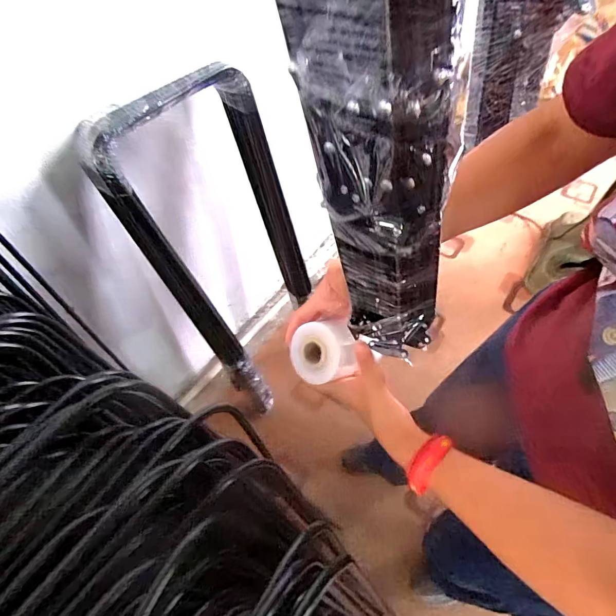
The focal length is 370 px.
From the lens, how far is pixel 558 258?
4.458 ft

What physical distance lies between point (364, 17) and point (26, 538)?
1.407ft

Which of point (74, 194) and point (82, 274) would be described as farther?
point (82, 274)

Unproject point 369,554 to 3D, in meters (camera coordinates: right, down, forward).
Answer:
(0.156, 0.621, 0.924)

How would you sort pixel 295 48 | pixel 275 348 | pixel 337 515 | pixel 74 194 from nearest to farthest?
pixel 295 48 < pixel 74 194 < pixel 337 515 < pixel 275 348

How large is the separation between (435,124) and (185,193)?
0.850 meters

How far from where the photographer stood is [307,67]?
0.638 ft

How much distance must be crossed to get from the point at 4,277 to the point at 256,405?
75.2 centimetres

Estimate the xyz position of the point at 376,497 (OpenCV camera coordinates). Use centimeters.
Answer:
(19.6, 54.3, 104.6)

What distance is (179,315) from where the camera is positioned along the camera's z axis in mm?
1128

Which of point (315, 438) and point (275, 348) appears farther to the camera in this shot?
point (275, 348)

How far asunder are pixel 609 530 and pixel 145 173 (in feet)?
3.108

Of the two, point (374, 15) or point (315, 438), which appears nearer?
point (374, 15)

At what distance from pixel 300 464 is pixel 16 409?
2.709 ft

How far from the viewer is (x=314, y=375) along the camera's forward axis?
0.390 metres

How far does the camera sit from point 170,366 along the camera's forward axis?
1.128 meters

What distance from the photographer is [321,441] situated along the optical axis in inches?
45.04

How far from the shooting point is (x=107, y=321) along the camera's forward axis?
3.011 feet

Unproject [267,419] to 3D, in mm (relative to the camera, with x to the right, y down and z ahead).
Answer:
(-126, 349, 1144)

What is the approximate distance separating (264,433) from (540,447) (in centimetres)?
88.1

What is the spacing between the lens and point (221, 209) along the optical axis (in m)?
1.030

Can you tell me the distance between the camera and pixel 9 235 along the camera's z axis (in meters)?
0.650

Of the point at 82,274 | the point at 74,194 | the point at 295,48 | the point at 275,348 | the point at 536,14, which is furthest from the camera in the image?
the point at 275,348
